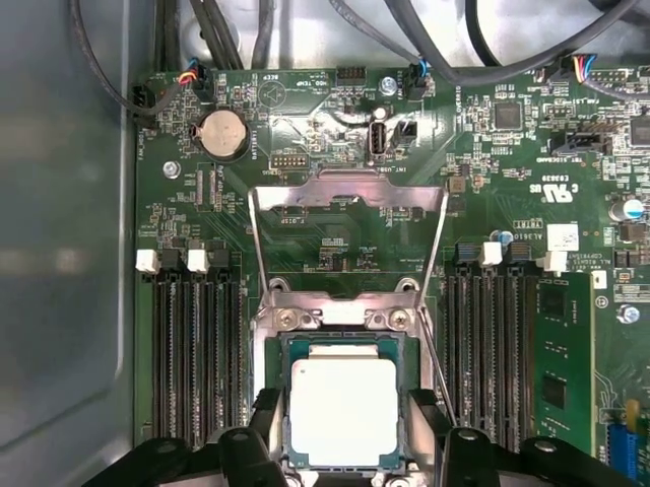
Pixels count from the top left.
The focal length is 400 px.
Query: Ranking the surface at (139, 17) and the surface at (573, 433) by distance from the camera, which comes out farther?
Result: It would be the surface at (139, 17).
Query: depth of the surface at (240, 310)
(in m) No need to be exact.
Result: Roughly 0.17 m.
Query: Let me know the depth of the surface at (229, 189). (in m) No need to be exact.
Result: Roughly 0.18 m.
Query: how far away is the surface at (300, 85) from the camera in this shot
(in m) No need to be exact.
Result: Somewhere near 0.18 m.
